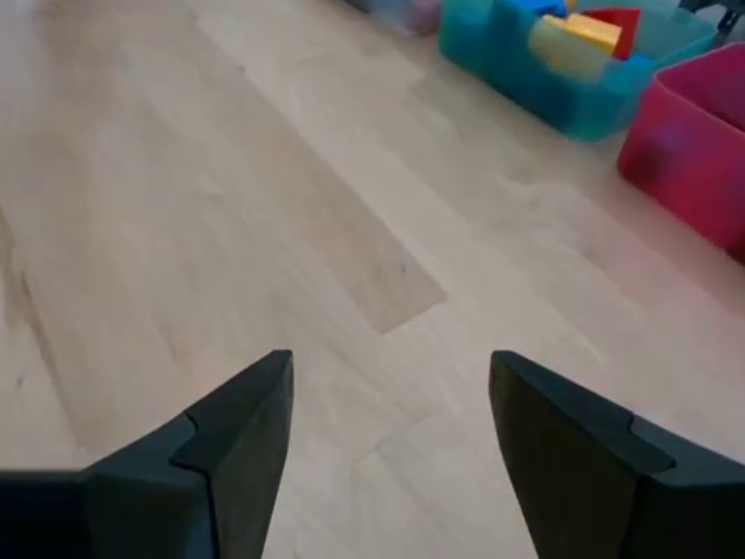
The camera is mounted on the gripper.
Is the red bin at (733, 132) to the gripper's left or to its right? Right.
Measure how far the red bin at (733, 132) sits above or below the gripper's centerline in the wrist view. Up by 0.036 m.
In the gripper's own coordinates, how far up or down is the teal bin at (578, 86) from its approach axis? Up by 0.061 m.
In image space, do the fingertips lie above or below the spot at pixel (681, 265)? Below.
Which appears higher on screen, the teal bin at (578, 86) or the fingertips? The teal bin at (578, 86).
